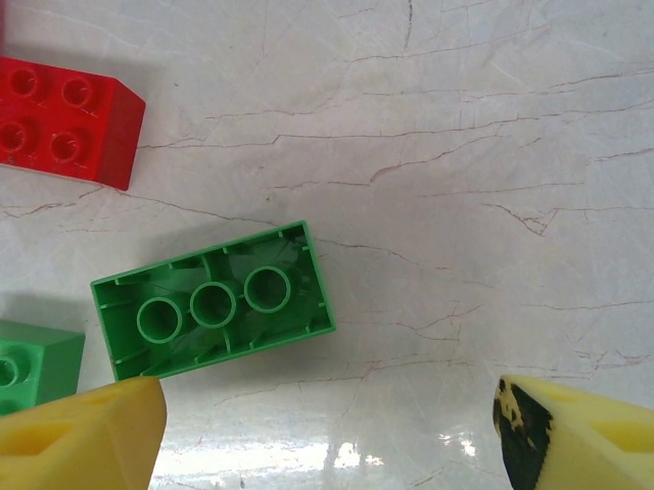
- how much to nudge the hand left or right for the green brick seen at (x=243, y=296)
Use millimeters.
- 24 millimeters left, more or less.
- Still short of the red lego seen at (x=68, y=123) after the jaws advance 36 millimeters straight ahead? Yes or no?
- yes
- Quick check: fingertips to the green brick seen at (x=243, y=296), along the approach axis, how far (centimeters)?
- Approximately 2.9 centimeters.
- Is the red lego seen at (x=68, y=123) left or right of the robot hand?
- I'd say left.
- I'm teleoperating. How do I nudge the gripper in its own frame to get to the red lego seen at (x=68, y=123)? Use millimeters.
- You'd move 76 millimeters left, 53 millimeters up and 53 millimeters forward.
